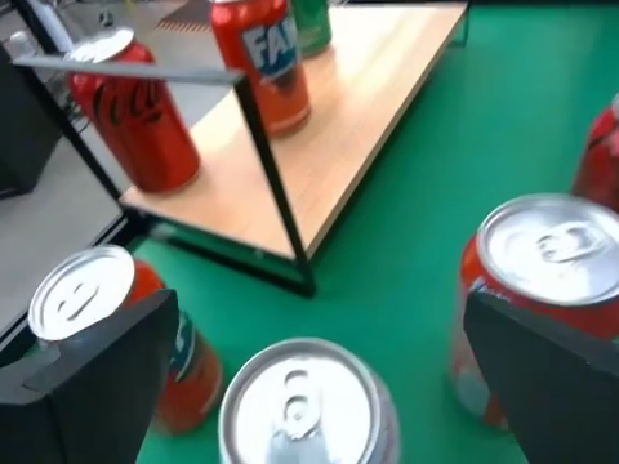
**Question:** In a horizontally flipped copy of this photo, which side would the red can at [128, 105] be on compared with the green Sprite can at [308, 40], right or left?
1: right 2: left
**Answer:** 1

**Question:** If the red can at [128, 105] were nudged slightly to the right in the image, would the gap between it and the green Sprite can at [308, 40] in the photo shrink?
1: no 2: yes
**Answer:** 2

